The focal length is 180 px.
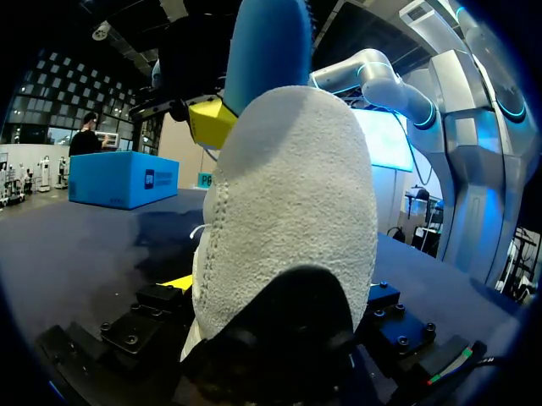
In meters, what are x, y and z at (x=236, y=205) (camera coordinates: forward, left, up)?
(0.068, 0.013, 0.000)

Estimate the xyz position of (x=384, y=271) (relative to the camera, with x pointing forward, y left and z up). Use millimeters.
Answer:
(195, -156, -87)

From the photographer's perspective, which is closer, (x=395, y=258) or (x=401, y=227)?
(x=395, y=258)

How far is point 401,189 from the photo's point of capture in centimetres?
228.6

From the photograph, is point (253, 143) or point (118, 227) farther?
point (118, 227)

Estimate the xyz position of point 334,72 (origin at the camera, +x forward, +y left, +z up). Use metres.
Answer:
(0.379, -0.185, 0.386)

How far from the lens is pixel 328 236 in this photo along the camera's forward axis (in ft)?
0.208

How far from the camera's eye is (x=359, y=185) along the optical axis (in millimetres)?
72

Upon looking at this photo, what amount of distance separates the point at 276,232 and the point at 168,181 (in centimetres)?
64.2

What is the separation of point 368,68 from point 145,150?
18.543 feet

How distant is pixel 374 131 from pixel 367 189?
6.626 ft

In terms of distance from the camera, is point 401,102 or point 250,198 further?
point 401,102

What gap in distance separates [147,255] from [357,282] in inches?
8.26

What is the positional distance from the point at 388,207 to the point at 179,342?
2.786 meters

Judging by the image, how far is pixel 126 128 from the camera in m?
3.936

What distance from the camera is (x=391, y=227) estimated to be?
2.280 m

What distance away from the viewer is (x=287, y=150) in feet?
0.237

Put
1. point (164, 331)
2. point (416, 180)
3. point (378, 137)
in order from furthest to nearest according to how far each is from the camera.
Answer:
point (416, 180), point (378, 137), point (164, 331)

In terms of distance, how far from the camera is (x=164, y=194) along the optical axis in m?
0.551

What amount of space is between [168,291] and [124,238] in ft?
0.611

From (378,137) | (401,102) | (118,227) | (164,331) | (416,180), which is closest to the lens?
(164,331)

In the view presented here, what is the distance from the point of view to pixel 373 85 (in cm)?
33.0

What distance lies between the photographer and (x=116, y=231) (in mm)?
206
